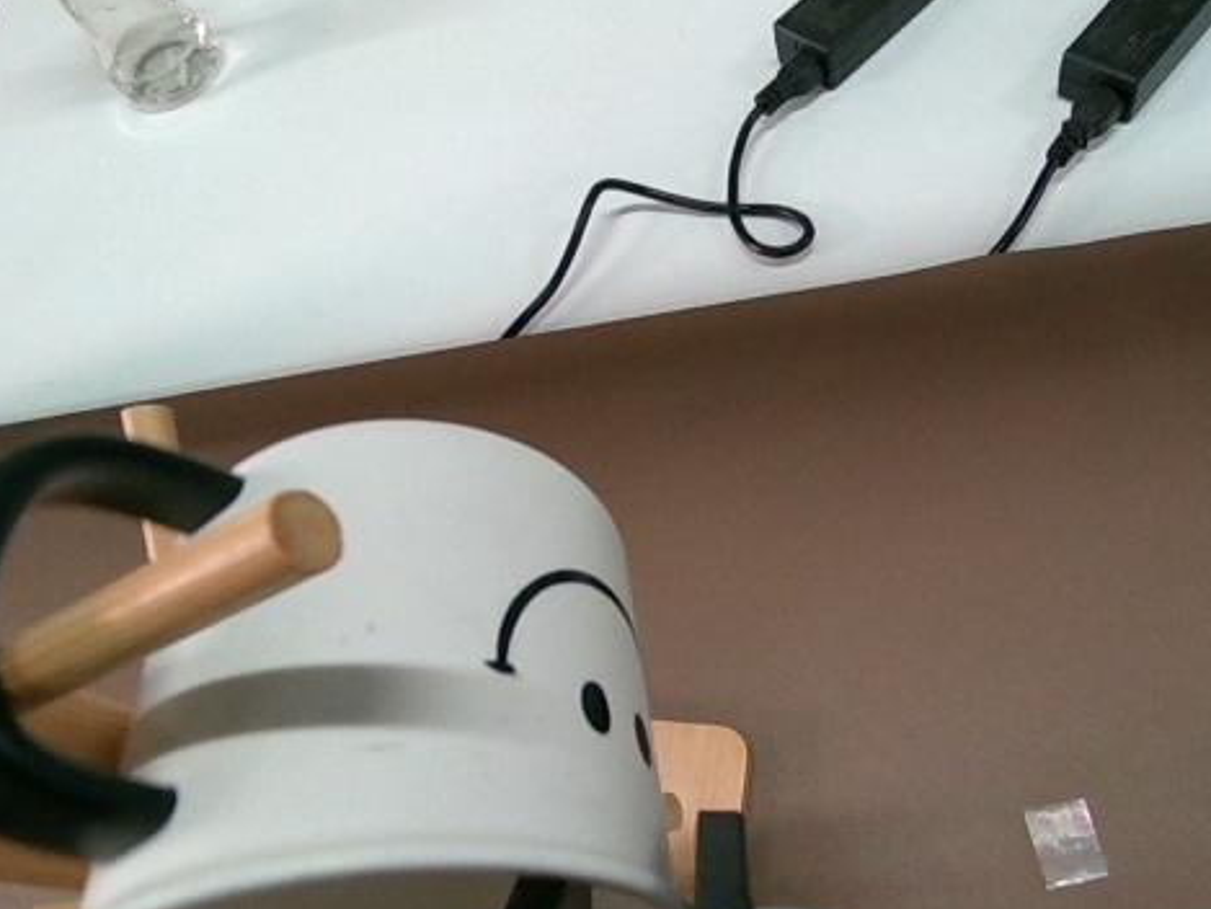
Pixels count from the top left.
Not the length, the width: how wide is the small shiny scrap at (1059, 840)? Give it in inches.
1 in
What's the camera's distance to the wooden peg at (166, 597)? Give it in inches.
4 in
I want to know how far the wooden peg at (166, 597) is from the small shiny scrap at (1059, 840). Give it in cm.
36 cm
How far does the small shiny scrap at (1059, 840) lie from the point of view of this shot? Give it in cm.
38 cm
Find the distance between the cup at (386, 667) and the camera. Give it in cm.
14 cm
